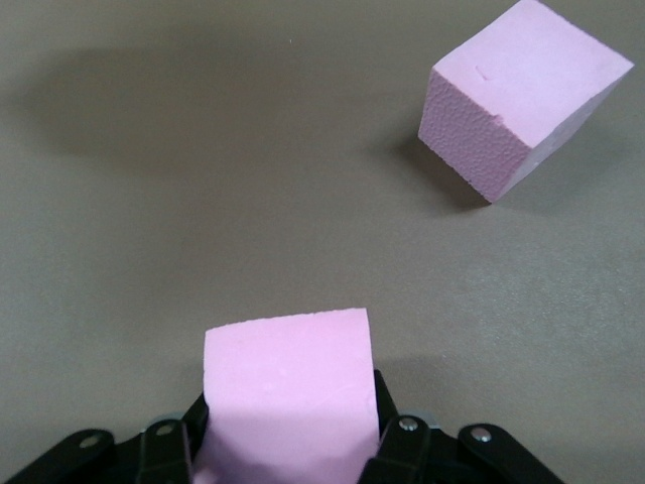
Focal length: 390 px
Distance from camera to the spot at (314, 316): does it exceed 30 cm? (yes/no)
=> no
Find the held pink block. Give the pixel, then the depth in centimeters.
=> (287, 389), 12.7 cm
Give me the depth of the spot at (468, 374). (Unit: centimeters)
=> approx. 19.2 cm
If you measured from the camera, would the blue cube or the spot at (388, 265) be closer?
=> I can't answer that: there isn't a blue cube in the photo.
